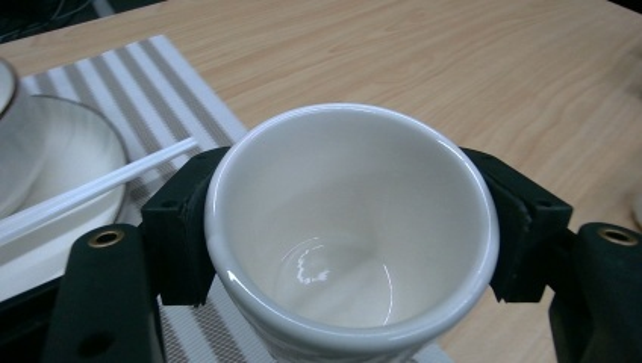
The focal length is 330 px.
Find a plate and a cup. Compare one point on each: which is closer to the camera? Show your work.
Plate: pixel (85, 155), depth: about 22.1 cm
Cup: pixel (353, 232), depth: about 12.3 cm
Depths: 12.3 < 22.1
Closer: cup
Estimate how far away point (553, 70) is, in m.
0.327
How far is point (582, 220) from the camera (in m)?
0.222
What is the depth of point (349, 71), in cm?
30.9
